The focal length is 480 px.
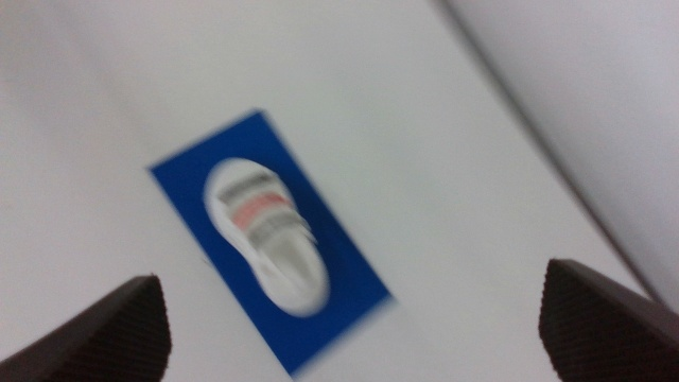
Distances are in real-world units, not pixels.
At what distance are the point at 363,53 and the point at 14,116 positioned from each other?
11.57 inches

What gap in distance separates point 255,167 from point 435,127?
0.18 metres

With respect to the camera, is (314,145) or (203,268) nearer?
(203,268)

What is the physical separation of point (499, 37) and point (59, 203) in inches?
17.44

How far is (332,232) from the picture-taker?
405 mm

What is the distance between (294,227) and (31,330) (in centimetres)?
19.6

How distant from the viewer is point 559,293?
0.11 metres

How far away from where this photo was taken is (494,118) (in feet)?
1.56

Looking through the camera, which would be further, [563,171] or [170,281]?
[563,171]

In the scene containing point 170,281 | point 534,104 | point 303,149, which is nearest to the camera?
point 170,281

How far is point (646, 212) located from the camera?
486mm

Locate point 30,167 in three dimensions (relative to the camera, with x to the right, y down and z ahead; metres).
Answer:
(-0.232, -0.017, 0.362)

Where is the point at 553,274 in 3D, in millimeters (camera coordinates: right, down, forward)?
(50, 20, 113)

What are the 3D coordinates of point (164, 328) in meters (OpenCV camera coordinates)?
(-0.042, 0.034, 0.117)

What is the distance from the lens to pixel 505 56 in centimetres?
52.1

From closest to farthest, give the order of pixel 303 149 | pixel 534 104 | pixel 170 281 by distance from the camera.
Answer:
pixel 170 281
pixel 303 149
pixel 534 104

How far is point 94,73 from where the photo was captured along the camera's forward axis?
1.281ft

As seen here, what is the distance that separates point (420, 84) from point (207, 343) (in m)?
0.30

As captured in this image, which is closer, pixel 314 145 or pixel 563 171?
pixel 314 145

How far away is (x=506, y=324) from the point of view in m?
0.43

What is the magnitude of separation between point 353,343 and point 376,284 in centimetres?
5.0

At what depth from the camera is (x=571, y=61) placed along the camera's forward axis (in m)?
0.46

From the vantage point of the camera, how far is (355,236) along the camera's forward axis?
409mm
